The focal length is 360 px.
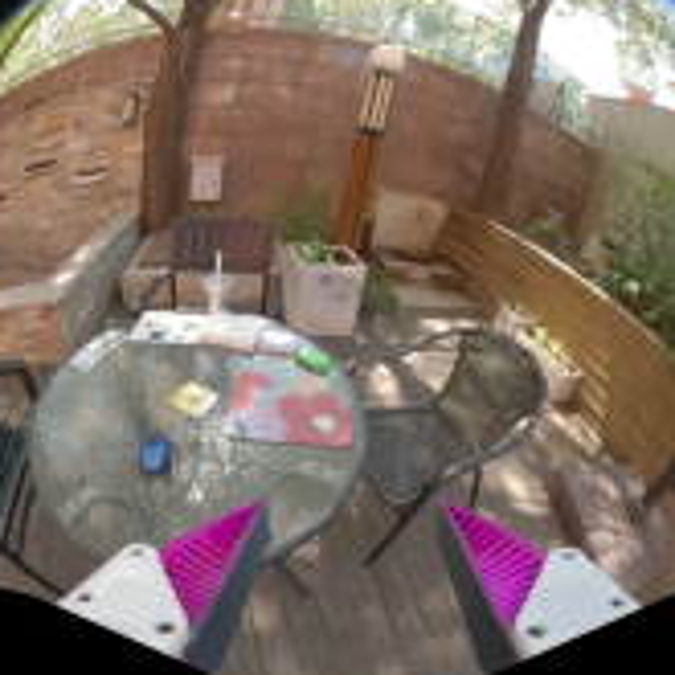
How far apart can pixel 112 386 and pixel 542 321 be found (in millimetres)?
2865

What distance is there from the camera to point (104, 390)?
688 mm

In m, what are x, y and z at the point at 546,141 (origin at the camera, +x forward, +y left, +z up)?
(3.584, -2.687, 2.709)

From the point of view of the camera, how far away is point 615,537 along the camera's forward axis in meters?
1.087

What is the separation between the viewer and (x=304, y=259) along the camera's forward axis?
7.487ft

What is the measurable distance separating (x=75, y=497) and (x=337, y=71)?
384.8 cm

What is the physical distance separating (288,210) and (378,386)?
237.6 centimetres

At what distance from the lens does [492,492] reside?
1512 mm

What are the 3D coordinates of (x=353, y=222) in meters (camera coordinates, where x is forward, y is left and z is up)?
(2.553, -0.114, 0.850)

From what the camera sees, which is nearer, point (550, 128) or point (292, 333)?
point (292, 333)

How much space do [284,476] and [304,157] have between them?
3.457 m

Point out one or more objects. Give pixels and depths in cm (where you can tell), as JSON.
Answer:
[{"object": "metal chair", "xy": [456, 402], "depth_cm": 125.8}, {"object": "brick wall", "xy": [263, 124], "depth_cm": 303.9}, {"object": "wooden fence", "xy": [574, 329], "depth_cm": 223.5}, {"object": "white planter", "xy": [321, 288], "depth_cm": 220.1}, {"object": "round glass table", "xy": [108, 402]}]

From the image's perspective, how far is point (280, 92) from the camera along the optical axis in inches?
113.01

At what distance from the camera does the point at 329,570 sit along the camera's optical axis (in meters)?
1.094

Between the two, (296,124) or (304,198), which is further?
(304,198)

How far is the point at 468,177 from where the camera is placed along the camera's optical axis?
3.796 meters

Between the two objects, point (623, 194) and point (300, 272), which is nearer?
point (300, 272)

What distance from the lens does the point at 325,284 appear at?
2.190 meters
